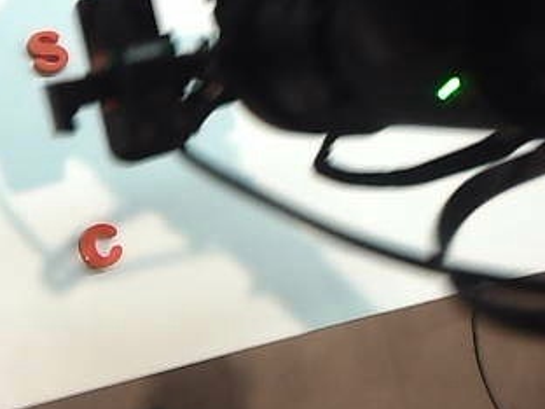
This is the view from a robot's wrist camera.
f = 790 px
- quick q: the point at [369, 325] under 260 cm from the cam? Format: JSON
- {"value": true}
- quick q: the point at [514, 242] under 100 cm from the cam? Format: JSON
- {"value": true}
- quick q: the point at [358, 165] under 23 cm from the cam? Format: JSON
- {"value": false}
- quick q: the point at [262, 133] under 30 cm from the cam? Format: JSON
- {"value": false}
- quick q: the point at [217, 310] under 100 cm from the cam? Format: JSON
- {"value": true}
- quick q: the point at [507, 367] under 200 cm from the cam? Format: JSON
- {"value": true}
